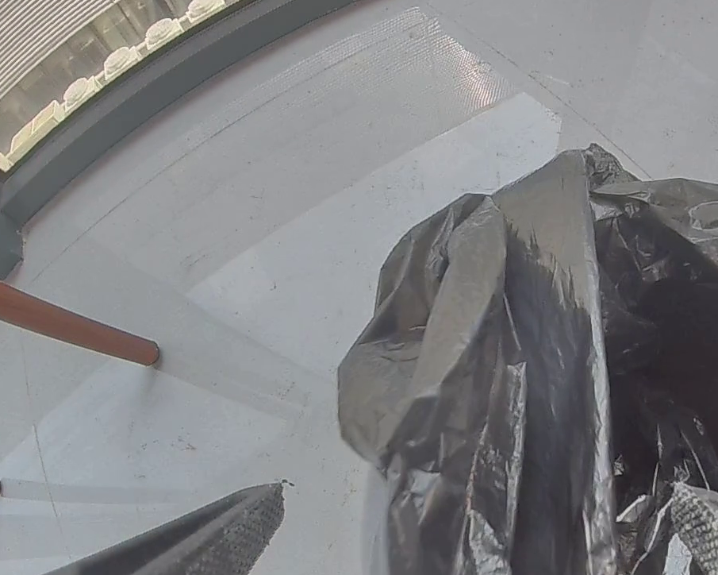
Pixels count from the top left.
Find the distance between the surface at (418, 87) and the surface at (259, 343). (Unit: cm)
35.9 centimeters
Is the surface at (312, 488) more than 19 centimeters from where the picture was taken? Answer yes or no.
yes
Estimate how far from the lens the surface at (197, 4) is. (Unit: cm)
58.1 centimeters
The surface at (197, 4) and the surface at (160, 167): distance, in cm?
27.7 centimeters
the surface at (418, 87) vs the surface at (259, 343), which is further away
the surface at (418, 87)
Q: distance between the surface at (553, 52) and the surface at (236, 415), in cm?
58.1 centimeters
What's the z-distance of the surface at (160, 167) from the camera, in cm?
55.9 centimeters
